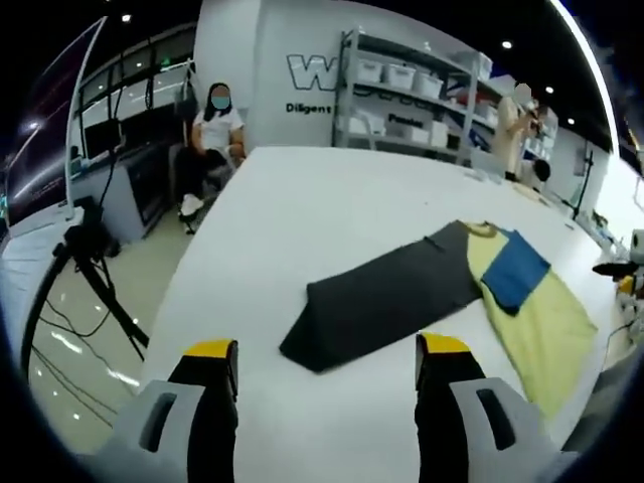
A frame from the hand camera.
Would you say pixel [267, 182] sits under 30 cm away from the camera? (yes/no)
No
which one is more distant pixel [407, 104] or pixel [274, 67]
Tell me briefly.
Pixel [407, 104], by depth.
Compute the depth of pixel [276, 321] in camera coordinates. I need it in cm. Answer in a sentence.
It's roughly 20.2 cm from the lens.
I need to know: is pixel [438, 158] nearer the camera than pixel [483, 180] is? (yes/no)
No
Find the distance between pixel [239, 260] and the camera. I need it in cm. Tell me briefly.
Estimated at 27.0 cm.
